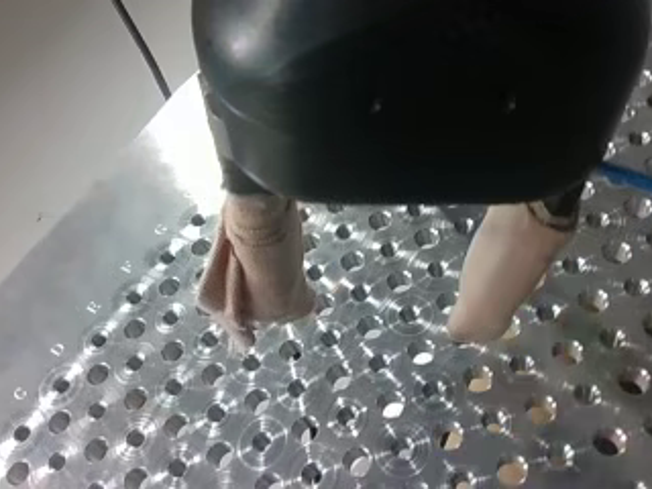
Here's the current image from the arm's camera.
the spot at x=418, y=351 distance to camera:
0.2 m
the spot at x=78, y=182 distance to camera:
1.3 m
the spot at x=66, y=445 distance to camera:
0.2 m
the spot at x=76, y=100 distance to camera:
1.5 m
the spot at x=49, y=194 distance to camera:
1.4 m
